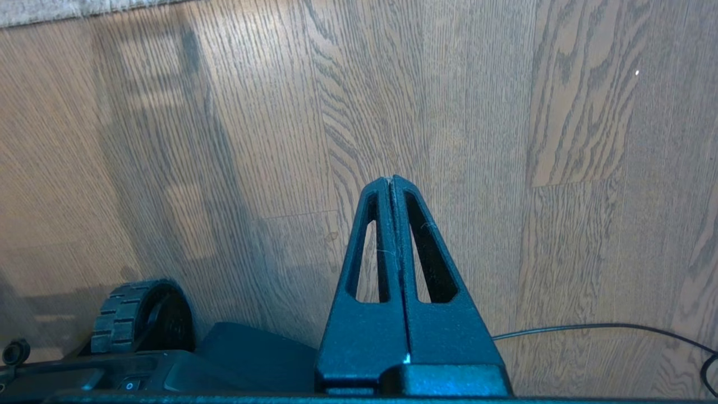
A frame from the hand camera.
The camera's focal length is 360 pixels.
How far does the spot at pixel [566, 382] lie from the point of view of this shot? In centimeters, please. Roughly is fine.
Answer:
62
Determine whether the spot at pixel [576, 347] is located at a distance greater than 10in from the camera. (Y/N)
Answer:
Y
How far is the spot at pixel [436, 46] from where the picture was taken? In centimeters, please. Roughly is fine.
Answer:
41
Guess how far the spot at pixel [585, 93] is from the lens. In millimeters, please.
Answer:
427
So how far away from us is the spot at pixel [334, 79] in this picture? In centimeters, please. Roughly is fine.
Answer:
43
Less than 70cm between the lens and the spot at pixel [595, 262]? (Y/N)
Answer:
Y
